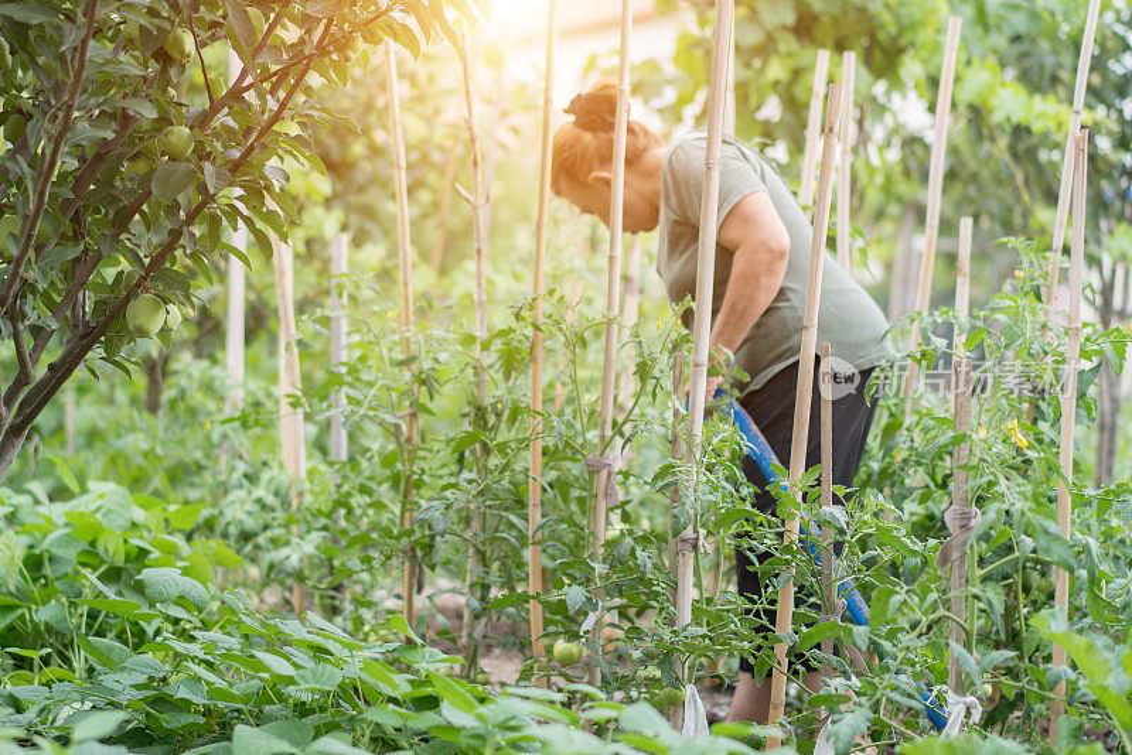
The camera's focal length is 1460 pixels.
Please tell me the depth of the woman's gray t-shirt as seen from the camera.
Options: 5.1 m | 3.2 m
Answer: 3.2 m
What distance separates the wooden stake in soil at column 807, row 395 from the camera?
Options: 7.6 m | 2.6 m | 13.0 m | 4.5 m
Answer: 2.6 m
Is the wooden stake in soil at column 807, row 395 more than 0.01 m wide, edge to edge?
Options: Yes | No
Answer: Yes
